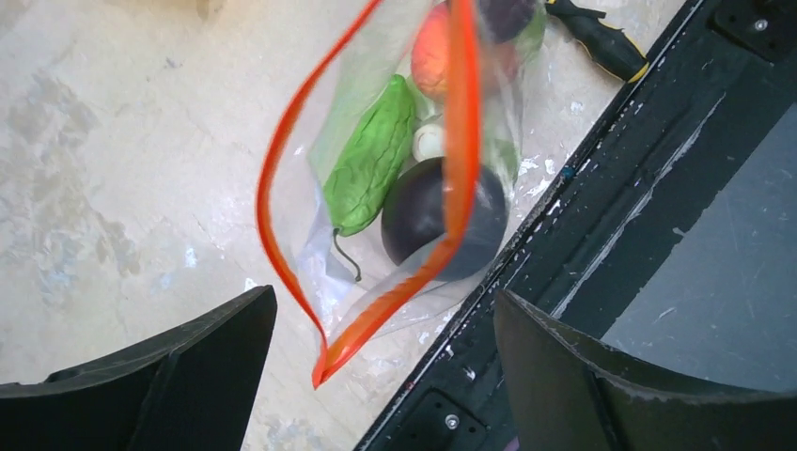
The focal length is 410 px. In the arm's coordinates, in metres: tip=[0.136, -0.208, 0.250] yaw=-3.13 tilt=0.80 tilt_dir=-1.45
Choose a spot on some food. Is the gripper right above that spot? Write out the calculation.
Food: at (355, 201)
Where the gripper would land: (420, 242)
Gap right in the image ≈ -0.035 m
Gap up in the image ≈ 0.036 m
Image right, in the arm's axes = (cos(yaw), sin(yaw)) = (cos(-3.13), sin(-3.13)) = (-1.000, -0.012)
Image up, in the arm's axes = (-sin(yaw), cos(yaw)) = (0.012, -1.000)
Move = gap right × image right + gap up × image up = -0.035 × (-1.000, -0.012) + 0.036 × (0.012, -1.000) = (0.035, -0.036) m
Goal = tip + move = (0.136, -0.208) + (0.035, -0.036) = (0.171, -0.244) m
Distance to move = √(0.035² + (-0.036)²) = 0.050 m
Lined up (within 0.02 m)? 0.050 ≥ 0.02, so no
